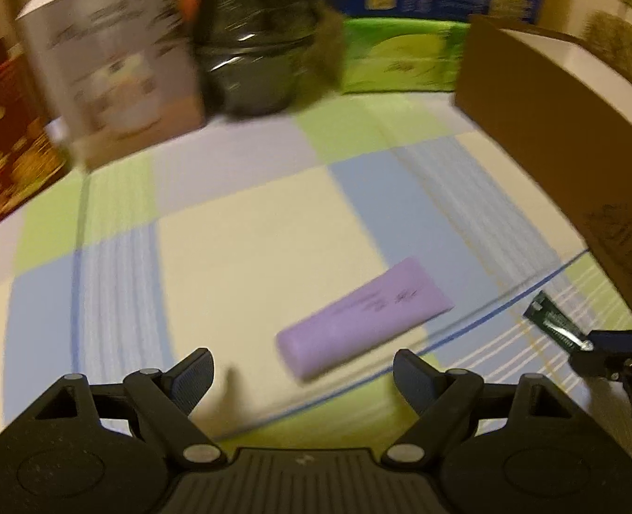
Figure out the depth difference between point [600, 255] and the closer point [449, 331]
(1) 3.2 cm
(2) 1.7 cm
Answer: 1
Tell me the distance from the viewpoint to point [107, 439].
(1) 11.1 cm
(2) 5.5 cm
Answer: 2
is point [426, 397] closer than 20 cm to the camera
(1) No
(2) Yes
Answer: 2
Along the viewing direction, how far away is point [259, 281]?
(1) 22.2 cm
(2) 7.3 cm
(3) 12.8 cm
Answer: 1
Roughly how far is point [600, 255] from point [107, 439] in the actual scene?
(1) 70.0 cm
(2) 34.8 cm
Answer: 2
